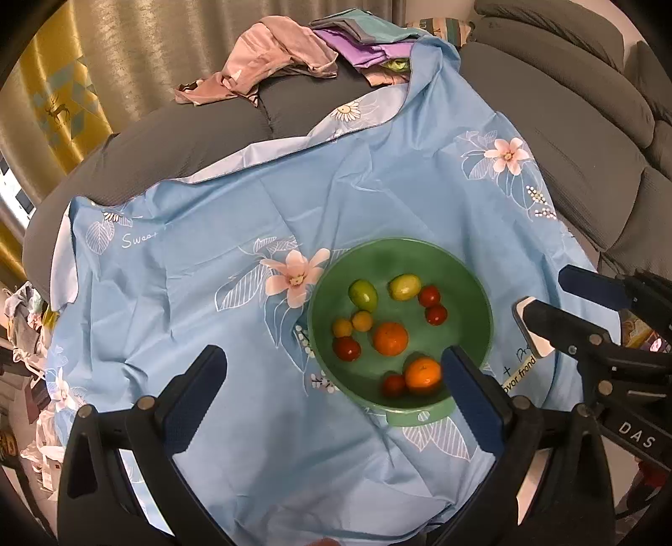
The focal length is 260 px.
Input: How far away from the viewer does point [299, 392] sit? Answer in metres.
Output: It's roughly 0.291 metres from the lens.
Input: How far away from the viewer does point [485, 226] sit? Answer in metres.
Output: It's roughly 0.426 metres from the lens.
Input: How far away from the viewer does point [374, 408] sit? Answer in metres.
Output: It's roughly 0.211 metres from the lens.
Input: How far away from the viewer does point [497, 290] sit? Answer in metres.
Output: It's roughly 0.352 metres from the lens.
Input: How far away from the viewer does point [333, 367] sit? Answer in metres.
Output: It's roughly 0.282 metres from the lens.
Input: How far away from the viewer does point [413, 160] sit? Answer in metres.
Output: It's roughly 0.535 metres from the lens.
